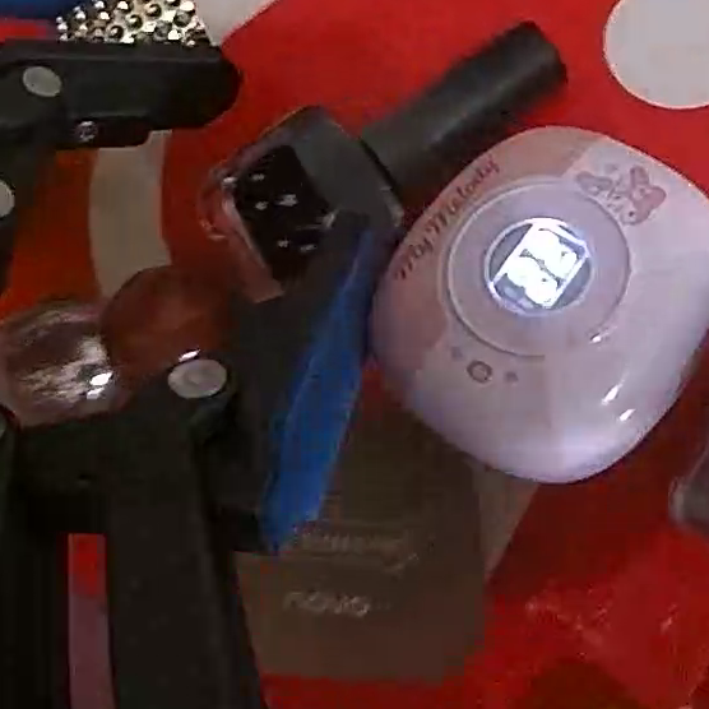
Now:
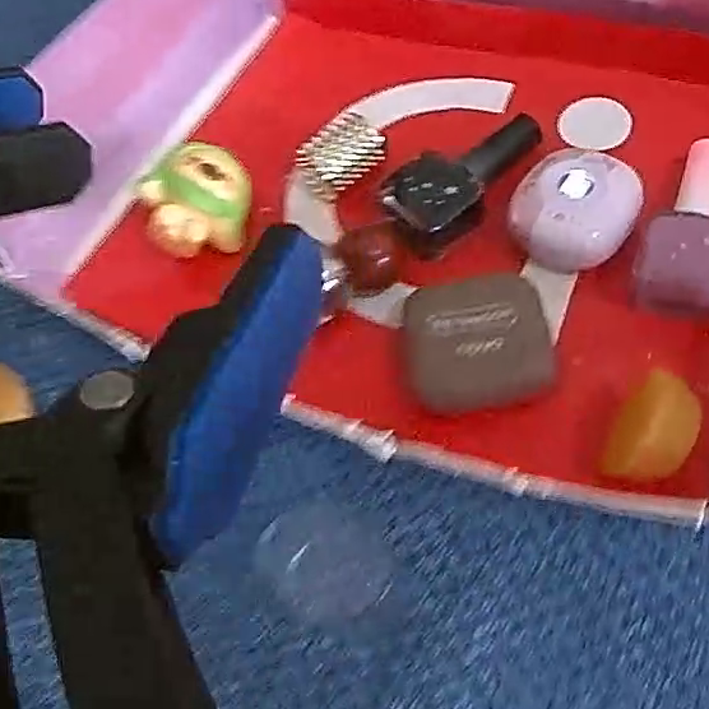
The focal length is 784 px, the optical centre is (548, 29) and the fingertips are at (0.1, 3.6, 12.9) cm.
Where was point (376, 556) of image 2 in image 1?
out of view
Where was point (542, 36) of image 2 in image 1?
out of view
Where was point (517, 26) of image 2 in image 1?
out of view
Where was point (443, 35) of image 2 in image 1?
out of view
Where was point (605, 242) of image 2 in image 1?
[619, 416]
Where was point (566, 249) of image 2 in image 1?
[497, 443]
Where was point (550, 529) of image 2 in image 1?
out of view
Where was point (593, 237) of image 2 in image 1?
[593, 407]
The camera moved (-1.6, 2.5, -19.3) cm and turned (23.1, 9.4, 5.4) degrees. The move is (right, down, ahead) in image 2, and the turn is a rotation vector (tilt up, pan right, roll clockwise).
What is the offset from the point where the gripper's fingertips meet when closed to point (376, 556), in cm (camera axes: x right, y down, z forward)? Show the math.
In image 1: out of view, so can't triangulate
Estimated depth ≈ 19.6 cm
Right of the camera ≈ -5.2 cm
Down from the camera ≈ 16.1 cm
Offset = (right, down, depth) − fingertips = (-5.2, 16.1, 19.6) − (0.1, 3.6, 12.9) = (-5.3, 12.5, 6.7) cm
Between the fingers? no
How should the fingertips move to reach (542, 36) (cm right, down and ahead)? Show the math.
In image 1: out of view, so can't triangulate
Estimated depth ≈ 37.4 cm
Right of the camera = (x − centre x) × depth / focal length = (542 − 548) × 37.4 / 784 = -0.3 cm
Down from the camera = (y − centre y) × depth / focal length = (36 − 29) × 37.4 / 784 = 0.3 cm
Offset = (right, down, depth) − fingertips = (-0.3, 0.3, 37.4) − (0.1, 3.6, 12.9) = (-0.4, -3.3, 24.5) cm
Between the fingers? no
